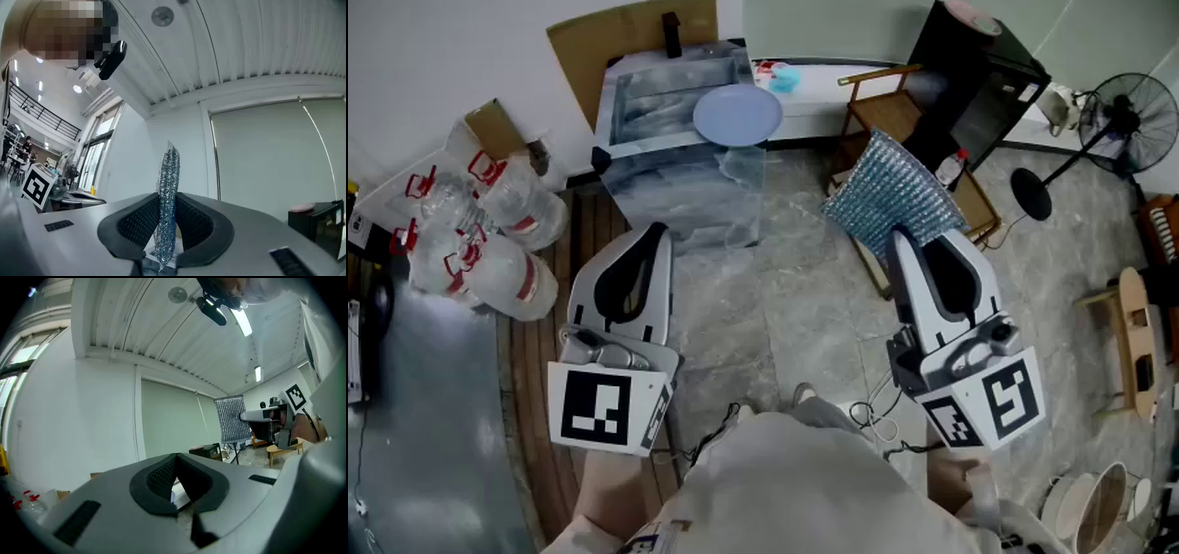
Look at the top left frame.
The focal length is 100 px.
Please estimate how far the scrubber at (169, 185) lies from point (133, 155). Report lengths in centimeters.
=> About 182.6 cm
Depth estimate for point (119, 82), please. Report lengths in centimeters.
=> About 136.8 cm
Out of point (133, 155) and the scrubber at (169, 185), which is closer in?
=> The scrubber at (169, 185)
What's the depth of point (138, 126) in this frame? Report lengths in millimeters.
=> About 2111 mm
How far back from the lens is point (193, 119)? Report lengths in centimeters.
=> About 159.1 cm
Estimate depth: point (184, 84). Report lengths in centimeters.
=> About 164.6 cm
